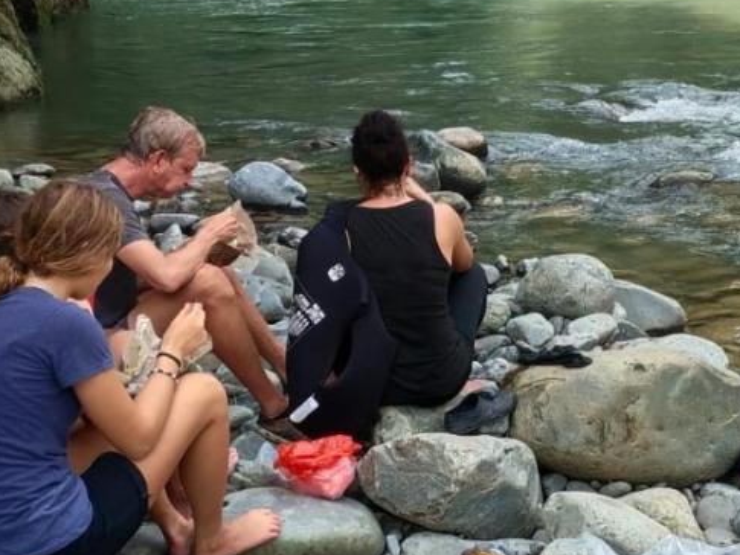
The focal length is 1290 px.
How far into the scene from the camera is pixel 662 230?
8.30 metres

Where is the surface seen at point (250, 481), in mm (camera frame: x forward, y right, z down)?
(4459, -396, 693)

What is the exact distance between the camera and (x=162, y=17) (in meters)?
19.0

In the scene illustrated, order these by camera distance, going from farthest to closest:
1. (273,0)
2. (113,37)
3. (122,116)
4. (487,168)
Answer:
(273,0), (113,37), (122,116), (487,168)

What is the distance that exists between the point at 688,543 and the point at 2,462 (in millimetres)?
2016

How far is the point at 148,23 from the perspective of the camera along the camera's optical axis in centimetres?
1836

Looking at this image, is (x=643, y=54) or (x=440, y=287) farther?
(x=643, y=54)

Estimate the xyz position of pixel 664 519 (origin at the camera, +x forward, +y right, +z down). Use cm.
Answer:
(433, 101, 83)

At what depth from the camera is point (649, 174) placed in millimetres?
9640

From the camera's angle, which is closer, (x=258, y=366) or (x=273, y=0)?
(x=258, y=366)

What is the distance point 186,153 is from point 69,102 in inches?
327

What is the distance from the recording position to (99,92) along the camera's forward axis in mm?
13476

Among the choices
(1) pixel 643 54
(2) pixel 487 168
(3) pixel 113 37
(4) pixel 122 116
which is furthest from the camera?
(3) pixel 113 37

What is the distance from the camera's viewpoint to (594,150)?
1041 cm

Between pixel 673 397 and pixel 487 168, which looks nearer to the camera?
pixel 673 397

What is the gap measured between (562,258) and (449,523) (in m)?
2.84

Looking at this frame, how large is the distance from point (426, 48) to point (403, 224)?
10.9 m

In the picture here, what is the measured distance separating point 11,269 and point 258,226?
533 cm

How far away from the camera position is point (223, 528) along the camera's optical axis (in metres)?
3.85

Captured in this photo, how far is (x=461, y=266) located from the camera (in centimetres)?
513

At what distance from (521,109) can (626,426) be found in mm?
7628

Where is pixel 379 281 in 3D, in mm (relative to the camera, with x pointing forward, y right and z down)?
(4826, 40, 16)

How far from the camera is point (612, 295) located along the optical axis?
653 centimetres
